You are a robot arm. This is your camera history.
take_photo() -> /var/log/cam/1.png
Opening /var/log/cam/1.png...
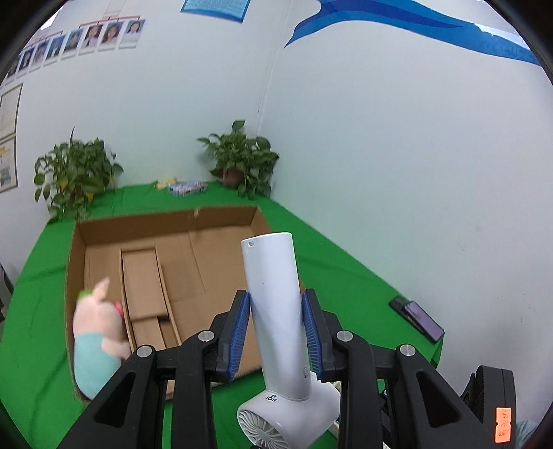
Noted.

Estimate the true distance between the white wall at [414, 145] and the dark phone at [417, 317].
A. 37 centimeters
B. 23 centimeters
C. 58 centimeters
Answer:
C
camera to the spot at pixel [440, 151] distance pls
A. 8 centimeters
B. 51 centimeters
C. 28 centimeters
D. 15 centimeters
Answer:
B
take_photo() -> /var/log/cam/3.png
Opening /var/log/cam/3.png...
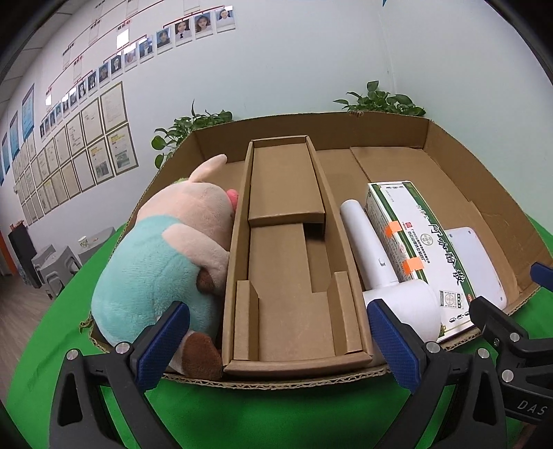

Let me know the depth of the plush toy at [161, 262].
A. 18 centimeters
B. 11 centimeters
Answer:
B
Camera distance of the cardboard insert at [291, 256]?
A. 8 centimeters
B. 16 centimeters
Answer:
B
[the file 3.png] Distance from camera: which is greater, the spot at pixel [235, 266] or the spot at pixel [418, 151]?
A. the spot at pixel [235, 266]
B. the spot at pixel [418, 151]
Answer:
B
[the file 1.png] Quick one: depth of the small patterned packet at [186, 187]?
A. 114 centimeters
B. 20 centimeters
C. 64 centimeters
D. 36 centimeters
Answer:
A
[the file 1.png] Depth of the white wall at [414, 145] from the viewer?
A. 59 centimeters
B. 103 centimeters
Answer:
A
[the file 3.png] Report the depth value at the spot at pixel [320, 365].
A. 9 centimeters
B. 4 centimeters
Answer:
A
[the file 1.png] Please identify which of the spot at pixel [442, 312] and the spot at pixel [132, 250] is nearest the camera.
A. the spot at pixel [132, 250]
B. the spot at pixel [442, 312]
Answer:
A
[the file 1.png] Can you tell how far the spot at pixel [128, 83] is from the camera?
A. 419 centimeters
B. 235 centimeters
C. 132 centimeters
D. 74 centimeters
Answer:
D
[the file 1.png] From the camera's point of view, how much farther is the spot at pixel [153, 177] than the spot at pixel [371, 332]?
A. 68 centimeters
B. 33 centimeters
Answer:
A
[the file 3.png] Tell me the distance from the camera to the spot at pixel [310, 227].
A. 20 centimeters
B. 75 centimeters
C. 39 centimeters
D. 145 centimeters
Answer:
A
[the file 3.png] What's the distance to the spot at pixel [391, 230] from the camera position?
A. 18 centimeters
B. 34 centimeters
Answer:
A
